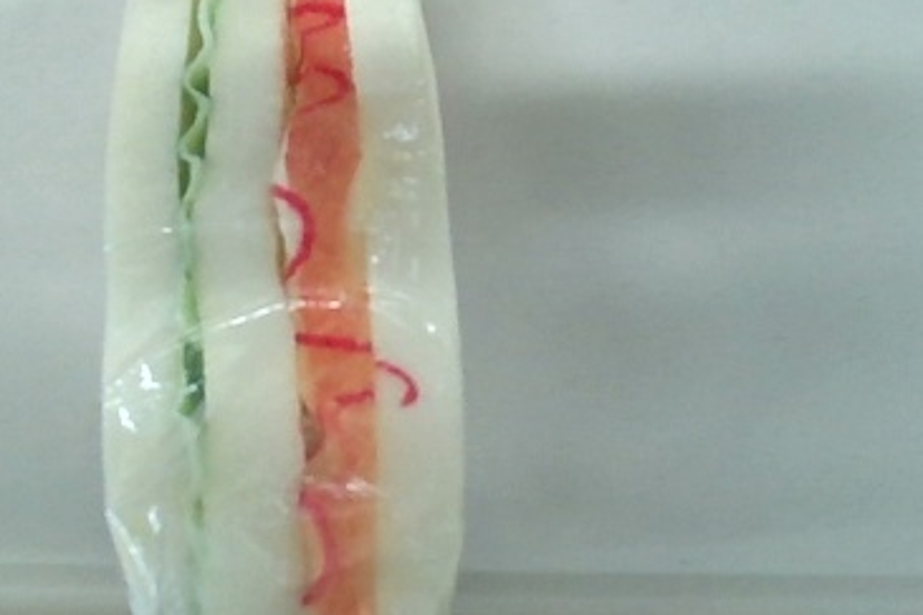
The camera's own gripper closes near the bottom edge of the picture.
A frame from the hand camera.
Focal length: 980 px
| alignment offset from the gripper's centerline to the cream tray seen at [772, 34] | Right 10.6 cm, then up 9.6 cm |
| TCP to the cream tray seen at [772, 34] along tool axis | 8.3 cm |
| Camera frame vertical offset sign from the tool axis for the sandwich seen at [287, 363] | Up |
